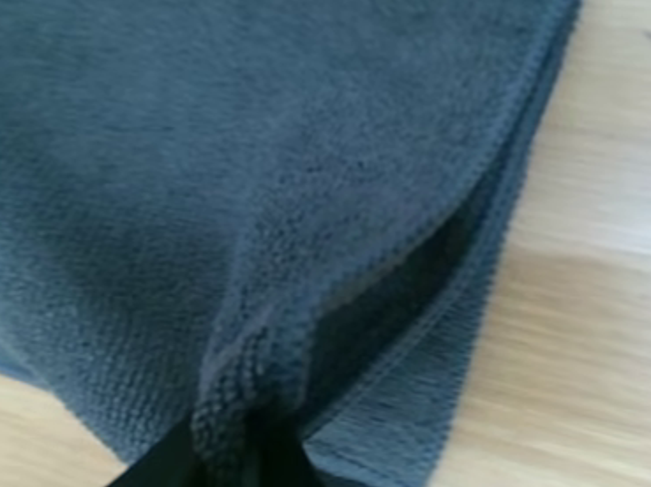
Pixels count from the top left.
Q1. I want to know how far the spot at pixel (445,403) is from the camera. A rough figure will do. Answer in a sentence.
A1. The spot at pixel (445,403) sits about 16cm away.

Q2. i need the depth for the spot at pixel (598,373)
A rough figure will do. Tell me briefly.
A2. 15cm.

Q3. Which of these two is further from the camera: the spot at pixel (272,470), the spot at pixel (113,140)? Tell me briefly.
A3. The spot at pixel (113,140), by depth.

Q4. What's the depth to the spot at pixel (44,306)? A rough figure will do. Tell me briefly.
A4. Around 17cm.

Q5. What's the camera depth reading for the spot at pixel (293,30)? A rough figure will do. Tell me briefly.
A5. Looks like 17cm.

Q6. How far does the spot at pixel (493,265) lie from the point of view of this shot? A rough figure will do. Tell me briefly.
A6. About 16cm.

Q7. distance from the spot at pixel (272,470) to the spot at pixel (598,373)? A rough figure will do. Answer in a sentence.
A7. It's about 8cm.

